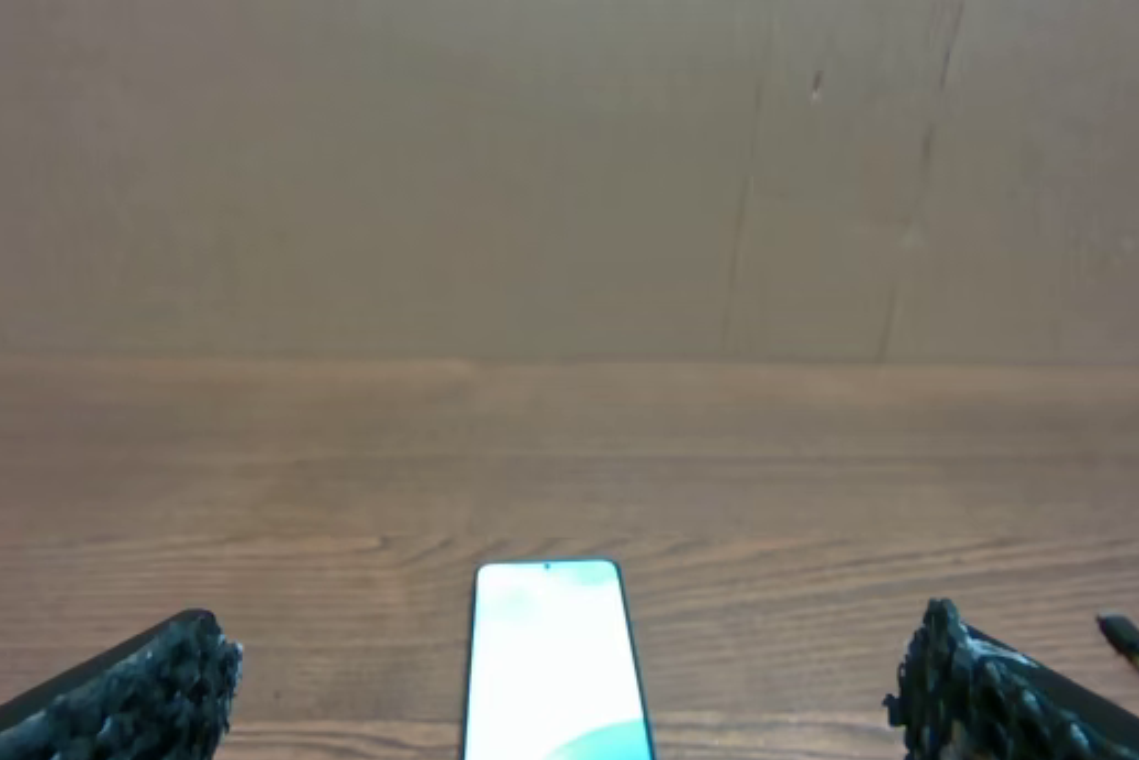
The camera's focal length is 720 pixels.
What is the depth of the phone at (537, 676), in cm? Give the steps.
Actual span ~ 7.4 cm
Opposite edges: (468, 676), (637, 676)
Span in pixels = 637 - 468 = 169 px
Distance from the camera = focal length * actual span / span in pixels = 720 * 7.4 / 169 = 31.5 cm
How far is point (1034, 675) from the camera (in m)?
0.076
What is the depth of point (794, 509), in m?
0.442
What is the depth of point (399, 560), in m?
0.390
